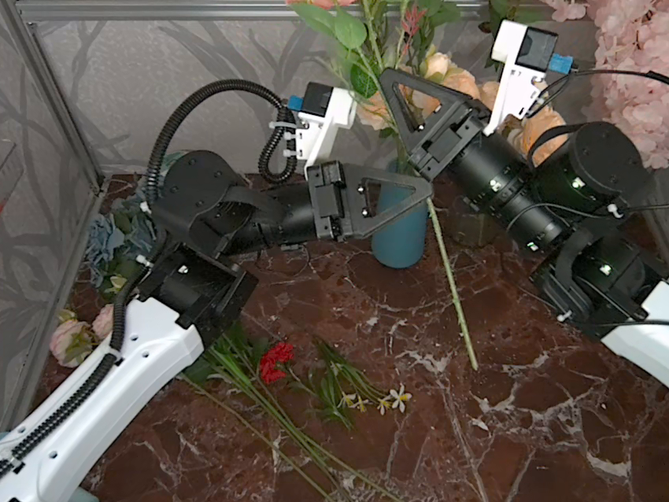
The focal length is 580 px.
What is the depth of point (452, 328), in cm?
100.7
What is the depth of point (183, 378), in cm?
92.1
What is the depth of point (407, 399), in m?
0.886
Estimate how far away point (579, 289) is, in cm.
45.8
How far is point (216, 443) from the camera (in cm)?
87.7
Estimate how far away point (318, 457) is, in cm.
84.7
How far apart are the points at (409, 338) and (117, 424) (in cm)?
60.7
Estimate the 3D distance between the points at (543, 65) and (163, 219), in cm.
32.4
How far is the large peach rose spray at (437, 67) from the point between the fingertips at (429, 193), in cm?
13.3
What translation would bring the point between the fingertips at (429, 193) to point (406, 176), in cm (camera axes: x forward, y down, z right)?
-1.0, -1.5, -2.2
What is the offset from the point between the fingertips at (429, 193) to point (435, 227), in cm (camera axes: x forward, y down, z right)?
0.3, 3.0, 0.6
